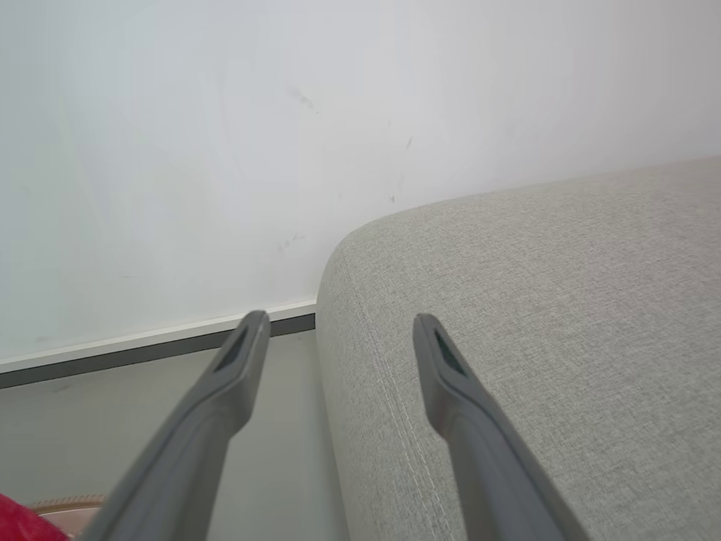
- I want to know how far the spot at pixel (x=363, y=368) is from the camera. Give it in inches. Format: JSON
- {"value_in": 10.3}
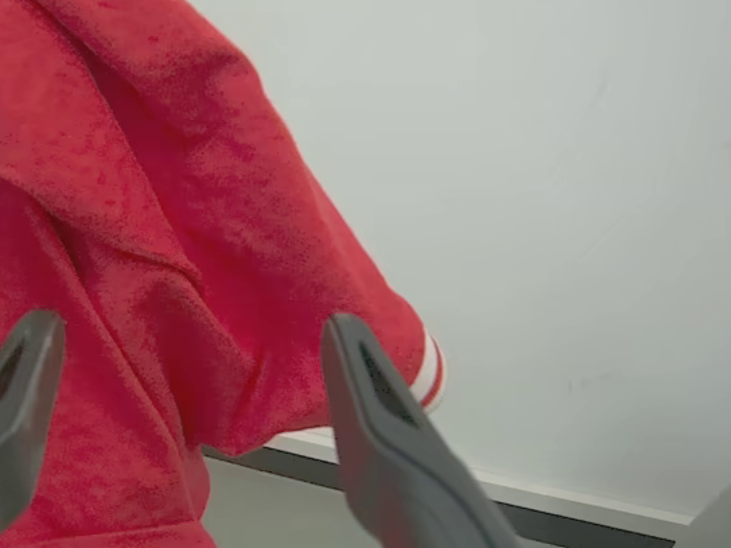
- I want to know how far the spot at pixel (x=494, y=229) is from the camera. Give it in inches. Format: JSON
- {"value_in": 25.4}
